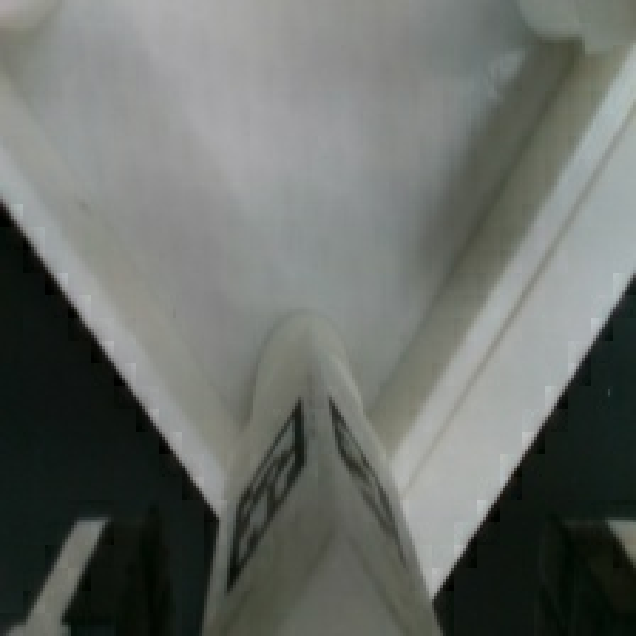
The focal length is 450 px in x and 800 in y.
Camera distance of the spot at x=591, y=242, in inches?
Approximately 4.9 inches.
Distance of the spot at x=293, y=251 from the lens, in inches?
Approximately 5.7 inches.
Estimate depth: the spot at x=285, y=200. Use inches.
Approximately 5.6 inches.
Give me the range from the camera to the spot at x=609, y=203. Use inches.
Approximately 4.9 inches.
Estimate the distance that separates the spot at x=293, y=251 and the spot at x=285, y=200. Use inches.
Approximately 0.4 inches.
